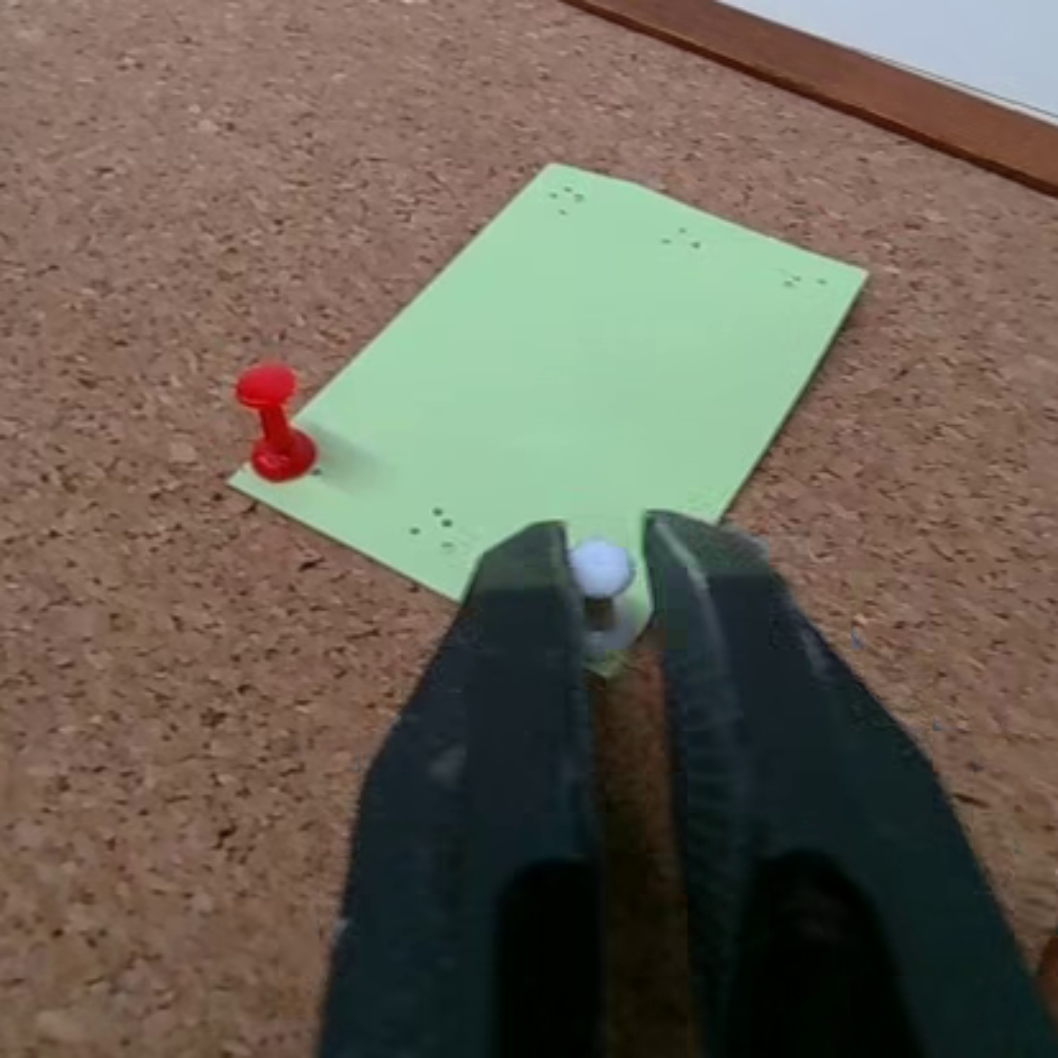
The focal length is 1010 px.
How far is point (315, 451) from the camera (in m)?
0.121
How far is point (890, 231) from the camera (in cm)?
15.4
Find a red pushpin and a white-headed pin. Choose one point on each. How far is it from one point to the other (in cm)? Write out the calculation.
Red pushpin: at (272, 420), depth ~ 11.3 cm
White-headed pin: at (599, 568), depth ~ 9.2 cm
Gap across the image ~ 3.8 cm
Depth gap = 11.3 - 9.2 = 2.1 cm
Total distance = sqrt(gap across the image**2 + depth gap**2) = sqrt(3.8**2 + 2.1**2) = 4.3 cm
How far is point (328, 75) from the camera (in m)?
0.183
